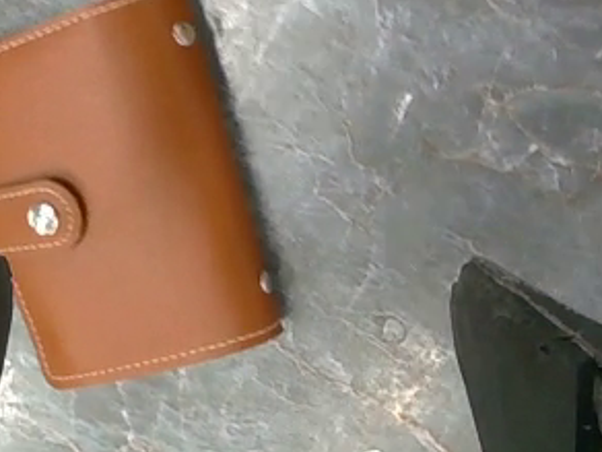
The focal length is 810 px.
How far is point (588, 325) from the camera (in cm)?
10.8
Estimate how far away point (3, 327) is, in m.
0.144
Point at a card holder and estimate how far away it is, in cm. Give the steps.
Location: (85, 116)
Endpoints: (58, 18), (162, 371)
Span in the image = sqrt((162 - 58)^2 + (371 - 18)^2) = 368 px
Physical span ≈ 10.4 cm
Distance = focal length * physical span / span in the image = 810 * 10.4 / 368 = 22.9 cm
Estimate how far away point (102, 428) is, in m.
0.265
